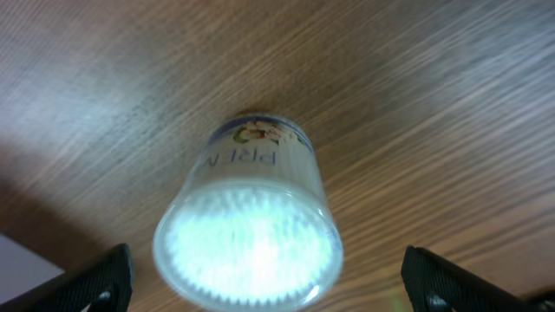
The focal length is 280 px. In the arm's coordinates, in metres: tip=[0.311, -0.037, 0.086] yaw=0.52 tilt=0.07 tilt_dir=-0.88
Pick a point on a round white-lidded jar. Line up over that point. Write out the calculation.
Round white-lidded jar: at (247, 247)
Where the gripper would land: (274, 226)
Gap right in the picture ≈ -0.010 m
Gap up in the picture ≈ -0.010 m
Picture right, in the arm's axes = (cos(yaw), sin(yaw)) = (cos(0.52), sin(0.52)) = (0.868, 0.497)
Picture up, in the arm's axes = (-sin(yaw), cos(yaw)) = (-0.497, 0.868)
Move = gap right × picture right + gap up × picture up = -0.010 × (0.868, 0.497) + (-0.010) × (-0.497, 0.868) = (-0.004, -0.014) m
Target = tip + move = (0.311, -0.037) + (-0.004, -0.014) = (0.307, -0.051) m
Distance to move = √((-0.004)² + (-0.014)²) = 0.015 m
Lined up before the move (within 0.02 m)? 0.015 < 0.02, so yes
